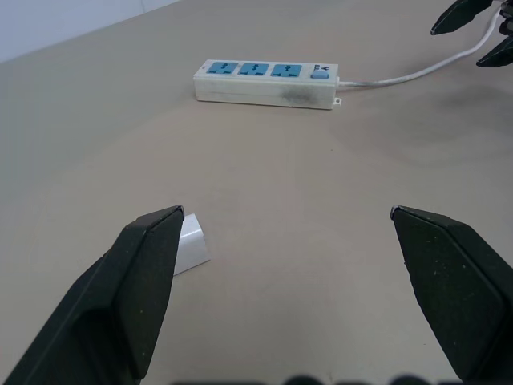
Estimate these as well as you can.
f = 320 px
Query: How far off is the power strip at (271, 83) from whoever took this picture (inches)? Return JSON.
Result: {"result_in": 14}
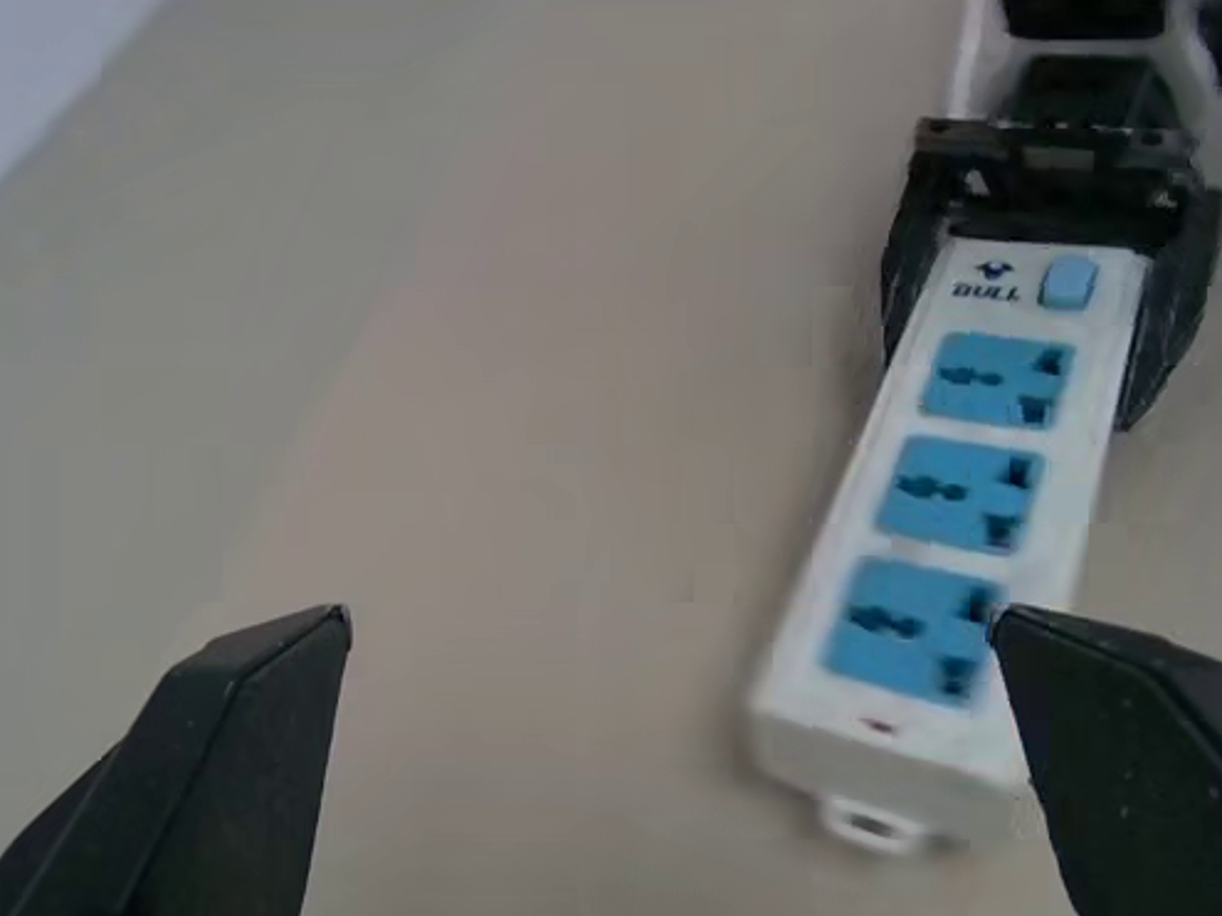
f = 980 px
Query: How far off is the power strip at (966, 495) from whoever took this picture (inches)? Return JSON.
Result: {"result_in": 9}
